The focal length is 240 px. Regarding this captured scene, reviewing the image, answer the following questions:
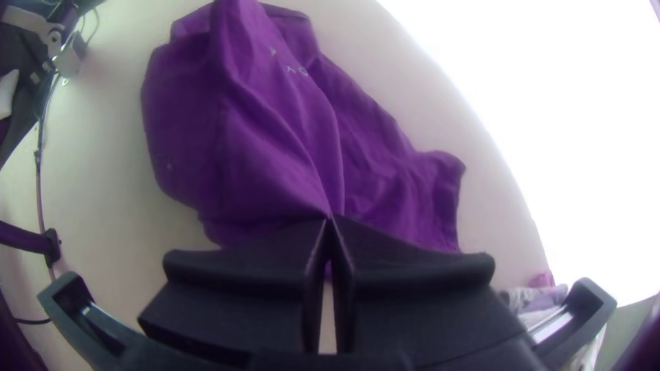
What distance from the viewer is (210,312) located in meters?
0.031

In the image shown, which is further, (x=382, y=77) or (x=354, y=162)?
(x=382, y=77)

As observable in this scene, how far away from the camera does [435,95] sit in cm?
36.6

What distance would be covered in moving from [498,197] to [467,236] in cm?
10.9

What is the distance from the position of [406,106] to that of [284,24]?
0.221 m

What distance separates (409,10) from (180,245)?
0.641 metres

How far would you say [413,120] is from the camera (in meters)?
0.329

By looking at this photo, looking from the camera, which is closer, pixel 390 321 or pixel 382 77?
pixel 390 321

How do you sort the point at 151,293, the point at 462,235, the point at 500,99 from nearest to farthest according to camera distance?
the point at 151,293
the point at 462,235
the point at 500,99

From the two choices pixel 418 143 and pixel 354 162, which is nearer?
pixel 354 162

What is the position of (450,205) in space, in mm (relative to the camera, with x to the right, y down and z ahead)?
(151, 61, 265)

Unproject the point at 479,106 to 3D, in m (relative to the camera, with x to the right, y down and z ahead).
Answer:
(0.295, -0.100, 0.394)

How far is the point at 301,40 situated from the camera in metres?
0.304

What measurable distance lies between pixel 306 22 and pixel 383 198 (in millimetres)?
281

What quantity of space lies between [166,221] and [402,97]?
35.5 centimetres

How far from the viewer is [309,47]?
0.303m

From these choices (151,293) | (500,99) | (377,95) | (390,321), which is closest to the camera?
(390,321)

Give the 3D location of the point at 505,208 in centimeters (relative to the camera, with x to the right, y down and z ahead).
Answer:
(29.9, 8.7, 31.6)

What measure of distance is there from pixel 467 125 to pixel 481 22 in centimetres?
32.6

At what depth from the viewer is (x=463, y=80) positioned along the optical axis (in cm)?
41.3

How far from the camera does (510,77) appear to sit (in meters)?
0.437

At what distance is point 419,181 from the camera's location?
0.874 ft

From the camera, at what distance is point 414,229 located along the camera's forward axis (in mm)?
243
